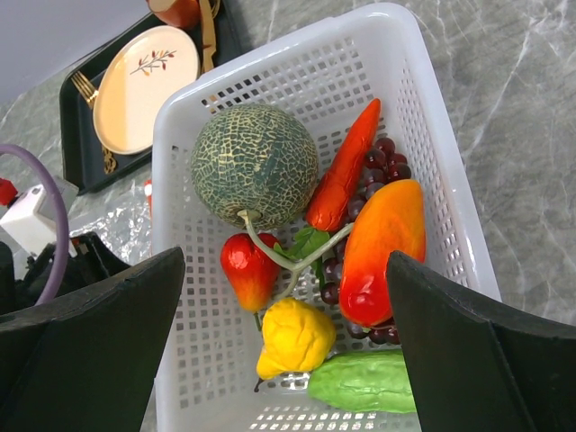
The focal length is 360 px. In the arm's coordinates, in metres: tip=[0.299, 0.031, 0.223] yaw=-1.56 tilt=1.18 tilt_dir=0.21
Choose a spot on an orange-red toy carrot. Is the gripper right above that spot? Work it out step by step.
Orange-red toy carrot: pixel (338, 184)
Spot straight below the gripper: (355, 278)
Gap right in the image ≈ -0.032 m
Gap up in the image ≈ 0.094 m
Image right, in the arm's axes = (cos(yaw), sin(yaw)) = (cos(-1.56), sin(-1.56)) = (0.011, -1.000)
Image up, in the arm's axes = (-sin(yaw), cos(yaw)) = (1.000, 0.011)
Move = gap right × image right + gap up × image up = -0.032 × (0.011, -1.000) + 0.094 × (1.000, 0.011) = (0.094, 0.033) m
New position = tip + move = (0.299, 0.031) + (0.094, 0.033) = (0.393, 0.064) m
Distance to move = √(0.094² + 0.033²) = 0.100 m
Lined up (within 0.02 m)? 0.100 ≥ 0.02, so no
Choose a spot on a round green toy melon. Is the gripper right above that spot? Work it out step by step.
Round green toy melon: pixel (255, 157)
Spot straight below the gripper: (355, 278)
Gap right in the image ≈ -0.073 m
Gap up in the image ≈ 0.096 m
Image right, in the arm's axes = (cos(yaw), sin(yaw)) = (cos(-1.56), sin(-1.56)) = (0.011, -1.000)
Image up, in the arm's axes = (-sin(yaw), cos(yaw)) = (1.000, 0.011)
Move = gap right × image right + gap up × image up = -0.073 × (0.011, -1.000) + 0.096 × (1.000, 0.011) = (0.095, 0.074) m
New position = tip + move = (0.299, 0.031) + (0.095, 0.074) = (0.394, 0.105) m
Distance to move = √(0.095² + 0.074²) = 0.120 m
Lined up (within 0.02 m)? 0.120 ≥ 0.02, so no
